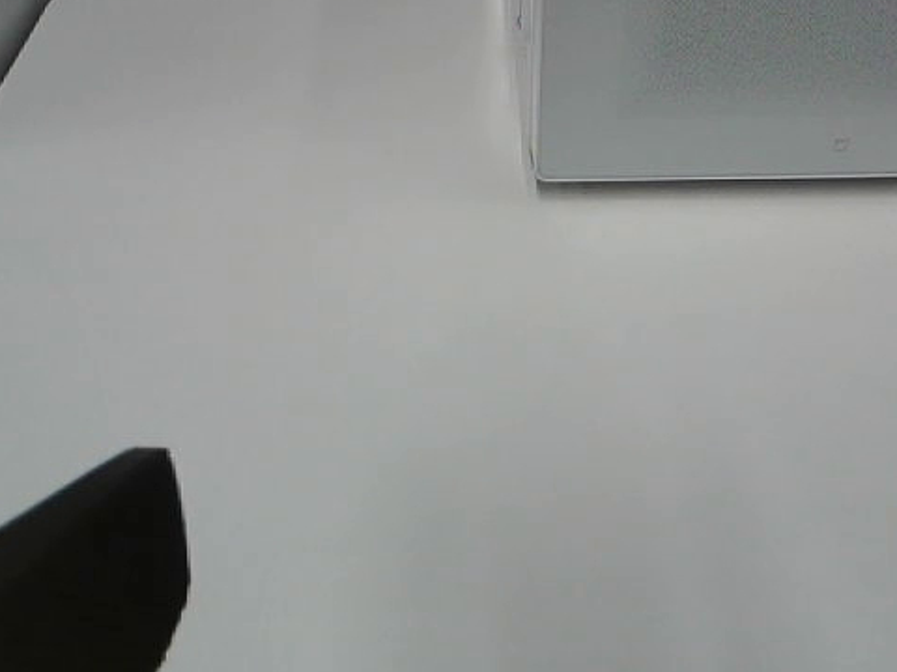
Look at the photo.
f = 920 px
Looking down the gripper's axis, how far ahead of the tips is the microwave at column 838, row 14? (in inches) No need to be exact. Just the number.
Answer:
14
Relative to the gripper's current aim, how far over and up or down is the microwave at column 838, row 14? (in inches) No need to be exact. Just the number. Use signs: + is right and down.
Answer:
[+5, -1]
